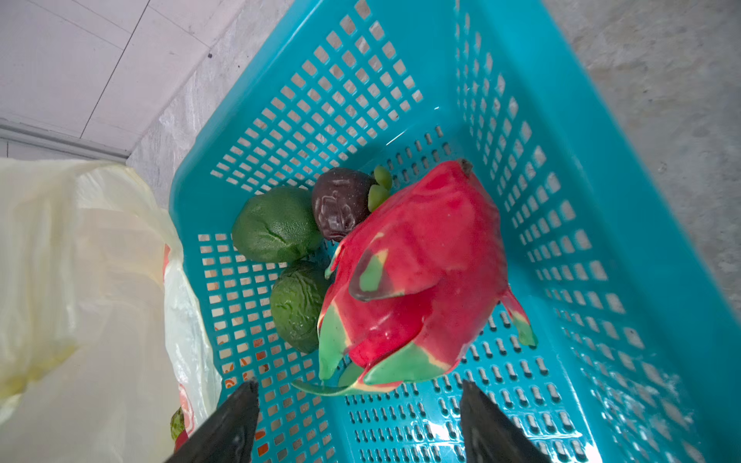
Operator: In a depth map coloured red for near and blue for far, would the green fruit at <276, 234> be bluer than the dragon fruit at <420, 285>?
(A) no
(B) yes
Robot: B
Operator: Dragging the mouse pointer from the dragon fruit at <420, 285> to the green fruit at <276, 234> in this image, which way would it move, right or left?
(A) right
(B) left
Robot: B
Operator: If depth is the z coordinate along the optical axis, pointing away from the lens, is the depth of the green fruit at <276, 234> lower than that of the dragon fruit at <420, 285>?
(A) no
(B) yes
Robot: A
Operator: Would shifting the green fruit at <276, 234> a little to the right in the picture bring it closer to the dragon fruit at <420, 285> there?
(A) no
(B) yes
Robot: B
